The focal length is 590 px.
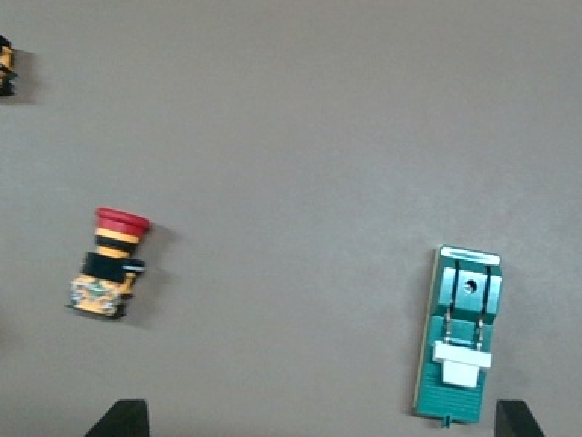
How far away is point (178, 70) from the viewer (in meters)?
0.490

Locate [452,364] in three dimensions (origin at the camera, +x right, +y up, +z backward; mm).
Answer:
(107, -97, -377)

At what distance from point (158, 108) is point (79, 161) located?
0.073 meters

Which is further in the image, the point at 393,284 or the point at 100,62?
the point at 100,62

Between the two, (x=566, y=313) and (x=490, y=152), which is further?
(x=490, y=152)

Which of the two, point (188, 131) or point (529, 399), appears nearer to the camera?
point (529, 399)

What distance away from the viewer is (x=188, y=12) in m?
0.498

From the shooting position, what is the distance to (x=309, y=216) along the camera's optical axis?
0.455 metres

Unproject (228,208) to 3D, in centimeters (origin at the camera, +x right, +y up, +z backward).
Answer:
(-4.7, 0.8, -46.4)

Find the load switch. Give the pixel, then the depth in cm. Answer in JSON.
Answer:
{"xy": [458, 331], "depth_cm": 39.6}

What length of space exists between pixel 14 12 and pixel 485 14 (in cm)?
38.8

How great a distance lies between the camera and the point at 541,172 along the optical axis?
44.0 cm

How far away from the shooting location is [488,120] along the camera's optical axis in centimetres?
45.2

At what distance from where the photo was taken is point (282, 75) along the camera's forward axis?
479 mm

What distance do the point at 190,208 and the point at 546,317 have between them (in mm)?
284

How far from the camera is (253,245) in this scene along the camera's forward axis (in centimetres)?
45.6

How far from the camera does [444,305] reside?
39.0 centimetres

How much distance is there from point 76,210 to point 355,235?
0.216m
